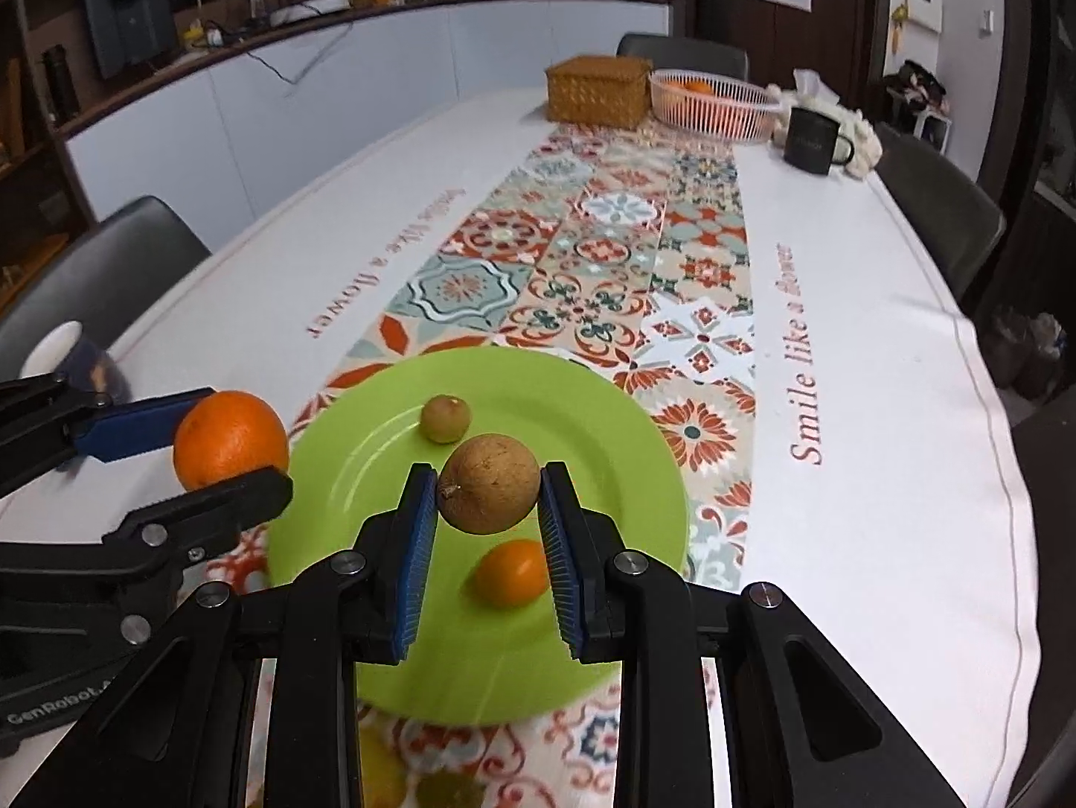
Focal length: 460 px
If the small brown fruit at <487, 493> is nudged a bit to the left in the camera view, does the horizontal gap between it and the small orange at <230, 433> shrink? Yes
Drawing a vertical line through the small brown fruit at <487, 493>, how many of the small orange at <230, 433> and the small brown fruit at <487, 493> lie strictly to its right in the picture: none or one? None
